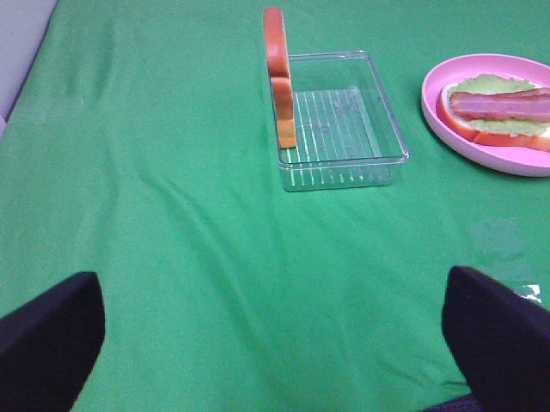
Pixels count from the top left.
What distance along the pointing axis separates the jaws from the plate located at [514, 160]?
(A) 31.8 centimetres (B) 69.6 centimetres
A

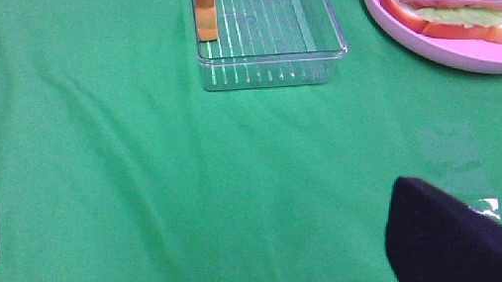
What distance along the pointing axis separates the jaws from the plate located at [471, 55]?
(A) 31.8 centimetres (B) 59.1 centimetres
A

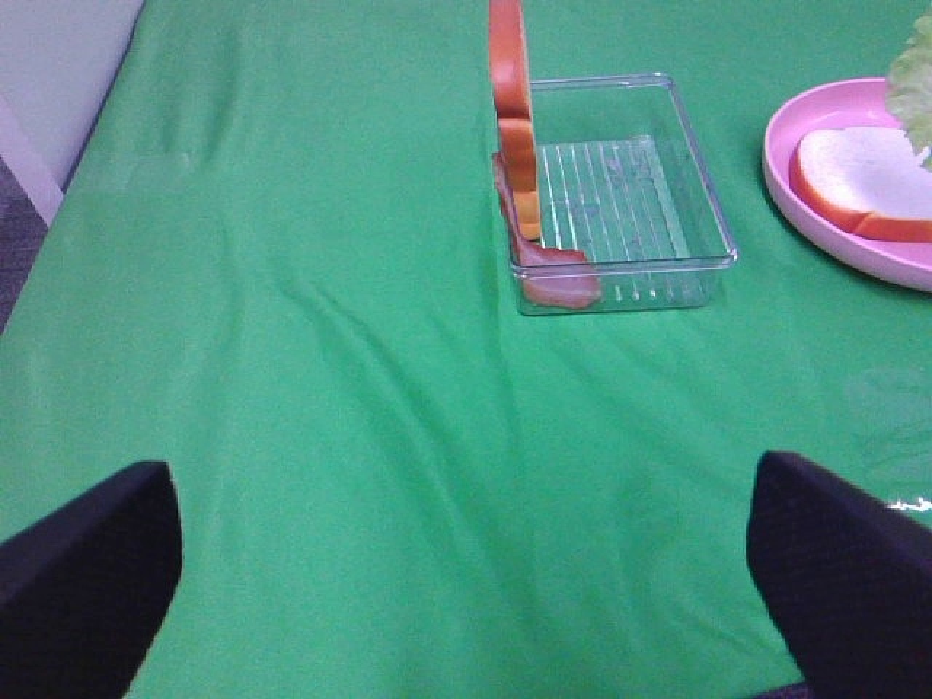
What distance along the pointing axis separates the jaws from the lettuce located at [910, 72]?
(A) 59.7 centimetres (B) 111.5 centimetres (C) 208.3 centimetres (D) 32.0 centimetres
D

